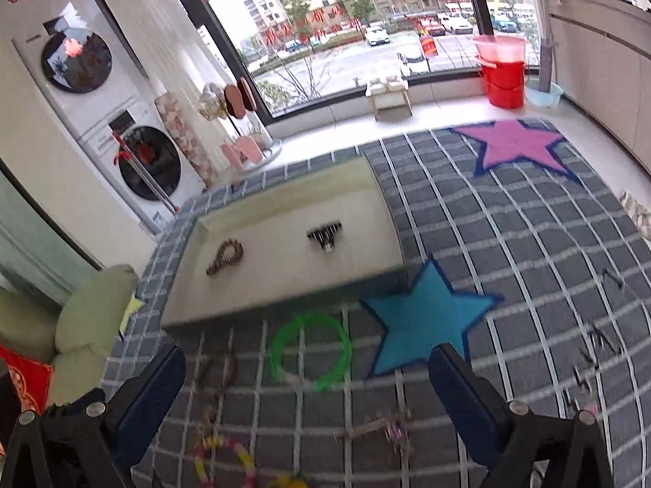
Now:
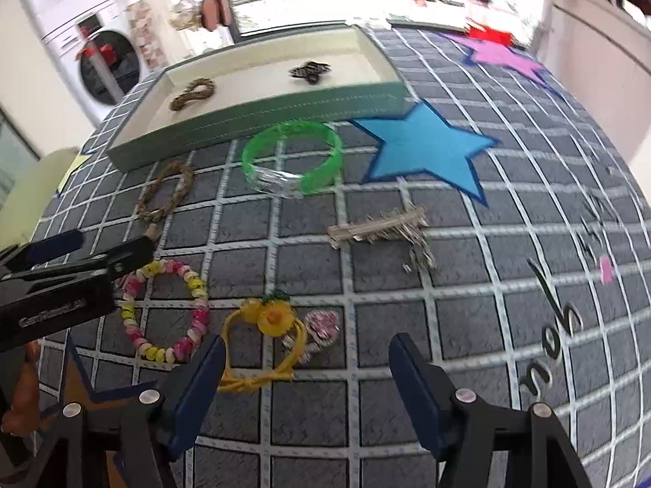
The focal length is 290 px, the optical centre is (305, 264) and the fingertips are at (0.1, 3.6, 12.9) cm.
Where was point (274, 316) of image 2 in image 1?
out of view
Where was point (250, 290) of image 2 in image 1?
[283, 465]
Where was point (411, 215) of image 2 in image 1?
[400, 413]
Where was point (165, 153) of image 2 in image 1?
[209, 330]
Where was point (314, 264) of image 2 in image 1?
[326, 450]
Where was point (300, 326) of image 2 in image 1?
out of view
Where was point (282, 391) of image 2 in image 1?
out of view
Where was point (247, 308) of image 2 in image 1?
[280, 482]
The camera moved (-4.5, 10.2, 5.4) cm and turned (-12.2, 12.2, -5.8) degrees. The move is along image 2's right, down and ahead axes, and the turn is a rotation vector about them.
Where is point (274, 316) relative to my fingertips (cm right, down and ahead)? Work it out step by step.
Match in image 1: out of view, so can't triangulate
Depth ≈ 13.8 cm
Right of the camera = (x - centre x) × depth / focal length = (274 - 305) × 13.8 / 290 = -1.5 cm
Down from the camera = (y - centre y) × depth / focal length = (316 - 264) × 13.8 / 290 = 2.5 cm
From the fingertips = (right, down, depth) - fingertips = (-1.5, 2.5, 13.8) - (0.1, 3.6, 12.9) = (-1.6, -1.1, 0.9) cm
If I closed now, would that point be between the fingertips? maybe
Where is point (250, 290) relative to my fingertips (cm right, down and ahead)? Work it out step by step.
Match in image 1: (283, 465)
Lens distortion: too large to triangulate
Depth ≈ 16.1 cm
Right of the camera = (x - centre x) × depth / focal length = (250 - 305) × 16.1 / 290 = -3.1 cm
Down from the camera = (y - centre y) × depth / focal length = (290 - 264) × 16.1 / 290 = 1.4 cm
From the fingertips = (right, down, depth) - fingertips = (-3.1, 1.4, 16.1) - (0.1, 3.6, 12.9) = (-3.2, -2.2, 3.2) cm
If I closed now, would that point be between the fingertips? no
